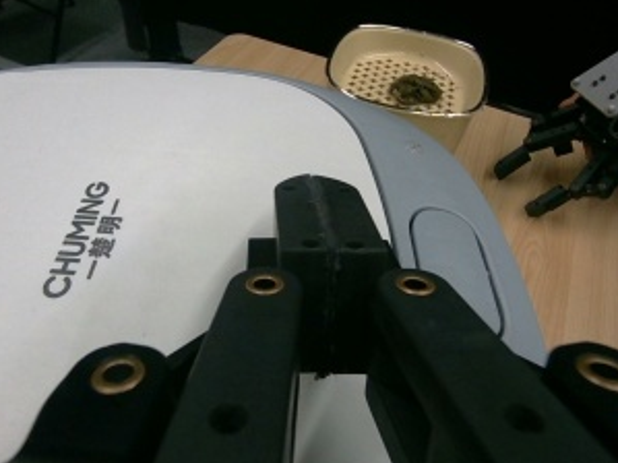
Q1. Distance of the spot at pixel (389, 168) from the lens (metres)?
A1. about 0.146 m

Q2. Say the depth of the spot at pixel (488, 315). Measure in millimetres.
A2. about 111 mm

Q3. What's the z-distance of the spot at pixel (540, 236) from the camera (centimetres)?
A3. about 47.0 cm

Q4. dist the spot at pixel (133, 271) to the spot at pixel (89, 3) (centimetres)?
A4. about 251.5 cm

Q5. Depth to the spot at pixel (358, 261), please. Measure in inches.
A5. about 3.4 in

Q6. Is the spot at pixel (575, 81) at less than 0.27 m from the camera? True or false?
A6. false

